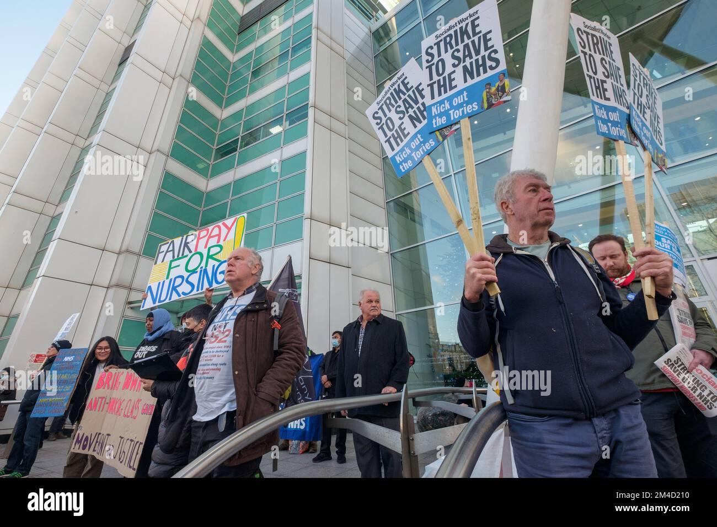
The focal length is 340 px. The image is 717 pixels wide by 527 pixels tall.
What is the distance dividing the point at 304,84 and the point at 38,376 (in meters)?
11.7

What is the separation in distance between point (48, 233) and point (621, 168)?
16421mm

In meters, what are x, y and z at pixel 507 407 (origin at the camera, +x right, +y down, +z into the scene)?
(0.65, 0.63, 1.50)

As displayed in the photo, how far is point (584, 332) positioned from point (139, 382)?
11.8 feet

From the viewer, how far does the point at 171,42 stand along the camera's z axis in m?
14.3

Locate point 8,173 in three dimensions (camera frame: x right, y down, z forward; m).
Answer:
(-13.70, -3.51, 13.34)

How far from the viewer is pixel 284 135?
12.5m

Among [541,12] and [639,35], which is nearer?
[541,12]

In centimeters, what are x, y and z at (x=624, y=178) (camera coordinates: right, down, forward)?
(159, -51, 203)

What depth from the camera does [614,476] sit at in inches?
53.1

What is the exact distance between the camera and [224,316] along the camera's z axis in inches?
101

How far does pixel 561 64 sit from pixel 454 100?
2995 millimetres

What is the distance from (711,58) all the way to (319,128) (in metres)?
9.88

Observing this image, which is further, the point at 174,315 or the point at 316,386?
the point at 174,315

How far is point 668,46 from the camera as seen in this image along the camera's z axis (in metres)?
7.84

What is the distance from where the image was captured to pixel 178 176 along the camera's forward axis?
13164mm

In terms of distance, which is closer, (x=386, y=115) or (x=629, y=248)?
(x=386, y=115)

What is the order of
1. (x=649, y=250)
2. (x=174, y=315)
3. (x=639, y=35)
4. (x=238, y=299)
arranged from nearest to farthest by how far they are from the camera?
1. (x=649, y=250)
2. (x=238, y=299)
3. (x=639, y=35)
4. (x=174, y=315)

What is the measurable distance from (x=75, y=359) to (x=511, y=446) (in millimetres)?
5090

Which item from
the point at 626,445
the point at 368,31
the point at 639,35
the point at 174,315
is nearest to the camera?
the point at 626,445

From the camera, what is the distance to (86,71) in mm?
14562

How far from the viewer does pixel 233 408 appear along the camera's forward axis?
84.4 inches

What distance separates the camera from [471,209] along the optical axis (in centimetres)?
176
